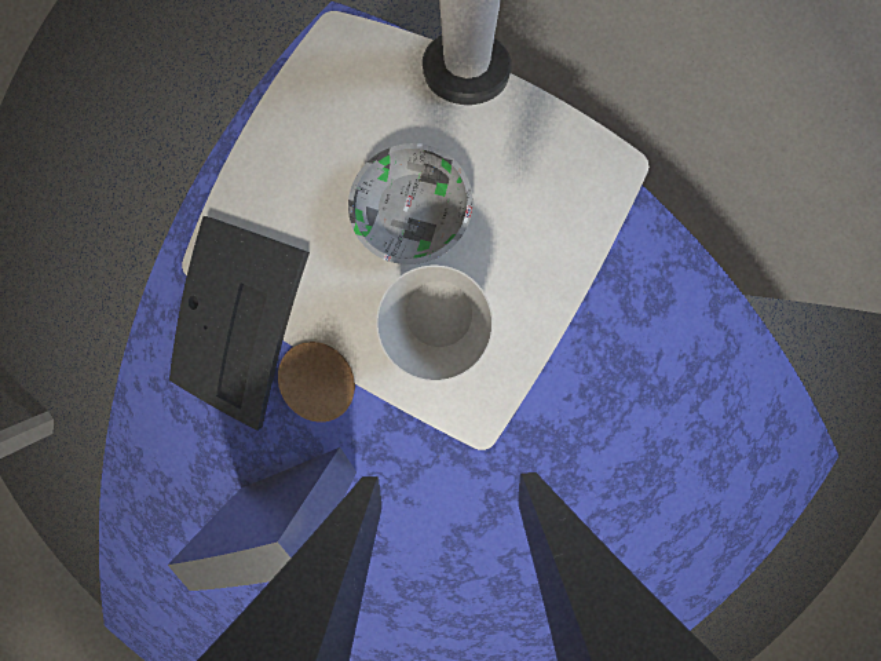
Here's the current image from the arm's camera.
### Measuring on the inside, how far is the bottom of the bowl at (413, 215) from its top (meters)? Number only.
0.027

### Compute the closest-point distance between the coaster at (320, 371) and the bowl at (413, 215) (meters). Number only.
0.108

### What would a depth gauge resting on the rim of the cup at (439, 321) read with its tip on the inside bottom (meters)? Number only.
0.074

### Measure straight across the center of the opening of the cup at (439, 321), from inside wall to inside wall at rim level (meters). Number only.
0.086

